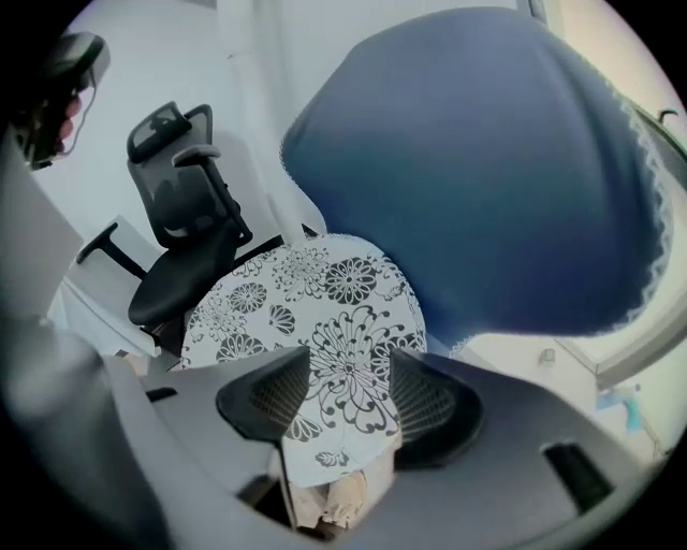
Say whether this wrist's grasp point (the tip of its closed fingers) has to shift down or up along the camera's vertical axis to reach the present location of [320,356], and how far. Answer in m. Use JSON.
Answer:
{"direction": "down", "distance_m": 0.049}

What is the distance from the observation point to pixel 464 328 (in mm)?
162

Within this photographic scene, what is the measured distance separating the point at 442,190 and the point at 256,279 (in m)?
0.33

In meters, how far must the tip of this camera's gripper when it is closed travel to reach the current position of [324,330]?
0.10

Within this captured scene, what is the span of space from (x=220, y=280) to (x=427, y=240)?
0.40 meters

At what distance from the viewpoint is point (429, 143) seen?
0.347 ft

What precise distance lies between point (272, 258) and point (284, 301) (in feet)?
0.45

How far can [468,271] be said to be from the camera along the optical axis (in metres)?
0.13

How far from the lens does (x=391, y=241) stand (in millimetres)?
199

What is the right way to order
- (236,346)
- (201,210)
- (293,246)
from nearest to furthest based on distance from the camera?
(236,346) → (293,246) → (201,210)

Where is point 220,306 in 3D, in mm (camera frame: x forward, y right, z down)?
(263, -244, 69)

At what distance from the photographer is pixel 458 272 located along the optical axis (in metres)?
0.14

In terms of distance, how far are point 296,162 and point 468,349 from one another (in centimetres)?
68.5

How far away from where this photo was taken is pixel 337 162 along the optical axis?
203mm

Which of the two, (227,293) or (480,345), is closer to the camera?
(227,293)

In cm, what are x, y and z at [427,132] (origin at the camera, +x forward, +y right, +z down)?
(10.2, 6.7, -11.4)

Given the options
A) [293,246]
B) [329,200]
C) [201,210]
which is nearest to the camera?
[329,200]

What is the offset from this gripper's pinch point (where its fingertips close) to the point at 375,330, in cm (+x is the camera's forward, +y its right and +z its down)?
(7.4, 4.0, 1.6)

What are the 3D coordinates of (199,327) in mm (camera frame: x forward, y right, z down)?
(236, -281, 107)

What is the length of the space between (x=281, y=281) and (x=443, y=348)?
0.925 feet

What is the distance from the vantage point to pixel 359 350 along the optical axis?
17.5 cm

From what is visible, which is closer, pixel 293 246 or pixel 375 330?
pixel 375 330

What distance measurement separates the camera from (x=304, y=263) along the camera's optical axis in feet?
0.99

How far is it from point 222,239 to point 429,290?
643 millimetres

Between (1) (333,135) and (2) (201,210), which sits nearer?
(1) (333,135)

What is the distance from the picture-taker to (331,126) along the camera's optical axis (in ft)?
0.59

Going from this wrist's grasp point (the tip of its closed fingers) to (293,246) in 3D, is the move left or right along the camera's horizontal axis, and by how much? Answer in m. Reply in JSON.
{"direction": "left", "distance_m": 0.114}
